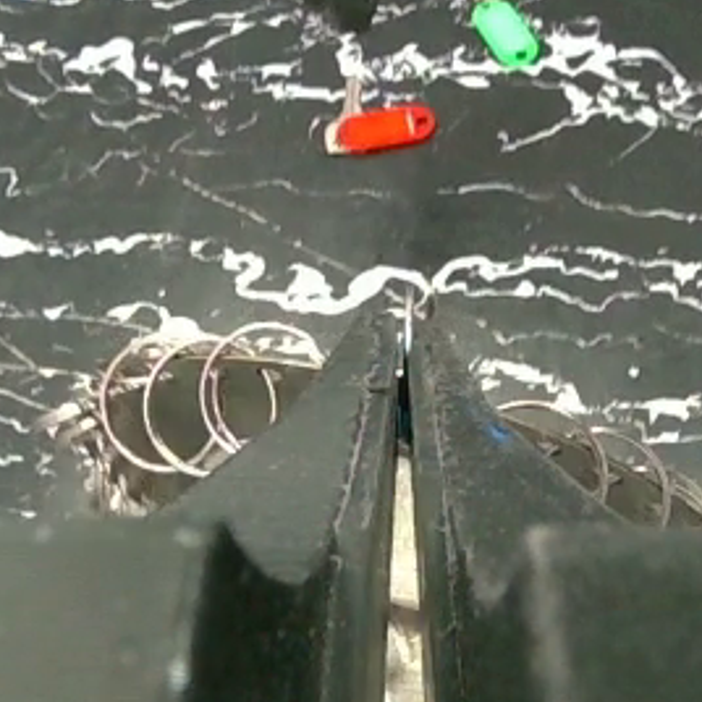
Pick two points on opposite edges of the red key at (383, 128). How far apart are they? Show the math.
True span: about 5.5 cm
Endpoints: (328, 140), (436, 118)
Span in the image = sqrt((436 - 328)^2 + (140 - 118)^2) = 110 px
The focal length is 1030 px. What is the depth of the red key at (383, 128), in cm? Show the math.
Depth = focal length * true span / span in the image = 1030 * 5.5 / 110 = 51.5 cm
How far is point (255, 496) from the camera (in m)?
0.084
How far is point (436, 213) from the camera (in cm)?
48.2
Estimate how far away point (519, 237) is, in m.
0.468
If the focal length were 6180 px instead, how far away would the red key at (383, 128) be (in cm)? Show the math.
Depth = focal length * true span / span in the image = 6180 * 5.5 / 110 = 309.0 cm
